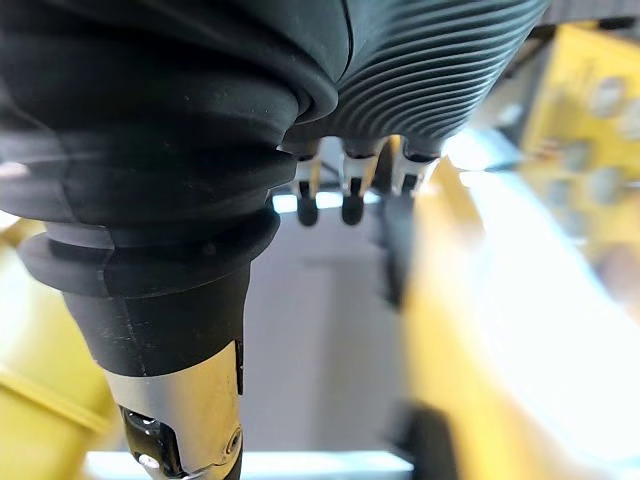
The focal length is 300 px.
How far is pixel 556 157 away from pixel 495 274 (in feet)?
2.42

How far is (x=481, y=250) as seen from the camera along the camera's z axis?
327mm

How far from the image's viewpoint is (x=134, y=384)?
0.226ft

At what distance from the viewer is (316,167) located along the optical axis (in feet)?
0.51

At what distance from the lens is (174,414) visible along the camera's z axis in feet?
0.24

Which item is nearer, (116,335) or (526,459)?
(116,335)

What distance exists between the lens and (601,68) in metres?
0.65

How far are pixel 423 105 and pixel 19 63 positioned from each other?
0.289ft

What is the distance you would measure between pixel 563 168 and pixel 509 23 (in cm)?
96.2

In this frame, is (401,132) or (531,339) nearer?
(401,132)

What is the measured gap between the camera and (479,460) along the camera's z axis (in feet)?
0.69

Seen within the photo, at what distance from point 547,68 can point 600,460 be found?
3.260 ft

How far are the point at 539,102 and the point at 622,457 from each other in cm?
95.9

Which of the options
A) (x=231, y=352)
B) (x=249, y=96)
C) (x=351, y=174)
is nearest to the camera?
(x=249, y=96)

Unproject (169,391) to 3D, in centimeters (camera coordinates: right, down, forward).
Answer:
(-3.3, 3.2, 7.1)

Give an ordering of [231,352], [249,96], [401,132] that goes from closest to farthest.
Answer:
1. [249,96]
2. [231,352]
3. [401,132]

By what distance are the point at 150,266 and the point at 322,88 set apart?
4.8 cm

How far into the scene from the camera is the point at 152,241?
55 millimetres

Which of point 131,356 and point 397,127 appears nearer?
point 131,356

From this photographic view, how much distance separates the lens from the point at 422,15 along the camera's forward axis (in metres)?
0.06

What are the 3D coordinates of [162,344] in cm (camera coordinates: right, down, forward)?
(-3.2, 2.0, 6.6)

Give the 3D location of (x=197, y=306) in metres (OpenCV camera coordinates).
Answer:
(-0.024, 0.012, 0.066)

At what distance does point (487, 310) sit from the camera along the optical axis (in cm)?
27.3
